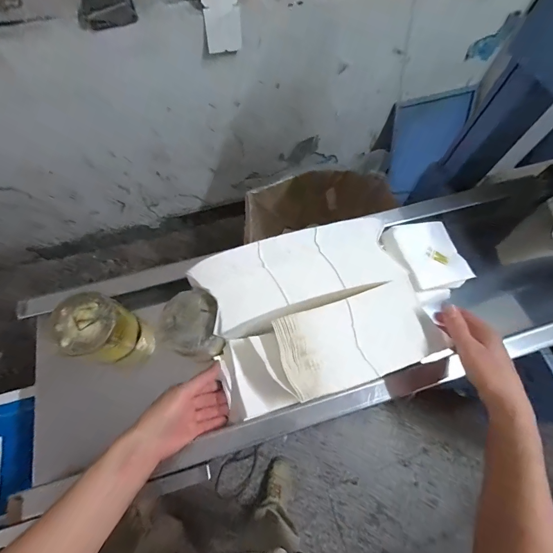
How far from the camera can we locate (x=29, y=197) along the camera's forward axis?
124.2 centimetres

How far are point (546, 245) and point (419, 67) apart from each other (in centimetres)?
94.5

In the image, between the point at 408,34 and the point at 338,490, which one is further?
the point at 338,490

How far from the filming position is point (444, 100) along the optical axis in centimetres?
135.6

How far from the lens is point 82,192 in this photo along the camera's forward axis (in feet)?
4.291

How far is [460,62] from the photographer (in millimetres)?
1230

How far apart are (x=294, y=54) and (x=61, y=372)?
3.912 feet

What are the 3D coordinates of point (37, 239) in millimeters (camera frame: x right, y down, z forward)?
(-1143, -183, 1448)

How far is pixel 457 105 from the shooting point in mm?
1351

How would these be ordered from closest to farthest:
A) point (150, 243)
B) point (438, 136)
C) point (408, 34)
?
point (408, 34) → point (438, 136) → point (150, 243)

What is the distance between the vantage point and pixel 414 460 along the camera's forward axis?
1.323m

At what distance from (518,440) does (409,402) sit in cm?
115.4

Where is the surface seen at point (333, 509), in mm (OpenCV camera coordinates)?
(222, 914, 1276)

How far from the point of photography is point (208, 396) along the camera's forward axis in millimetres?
487

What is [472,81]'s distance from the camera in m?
1.293

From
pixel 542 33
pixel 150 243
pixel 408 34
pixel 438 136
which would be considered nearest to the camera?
pixel 542 33

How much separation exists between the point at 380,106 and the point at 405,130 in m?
0.194

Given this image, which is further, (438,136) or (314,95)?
(438,136)

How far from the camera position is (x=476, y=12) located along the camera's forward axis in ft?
3.523

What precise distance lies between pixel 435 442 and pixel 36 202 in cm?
195.6

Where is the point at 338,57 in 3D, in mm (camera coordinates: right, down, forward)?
(233, -833, 1125)

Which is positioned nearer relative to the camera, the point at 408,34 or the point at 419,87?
the point at 408,34

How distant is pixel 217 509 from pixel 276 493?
24.8 centimetres
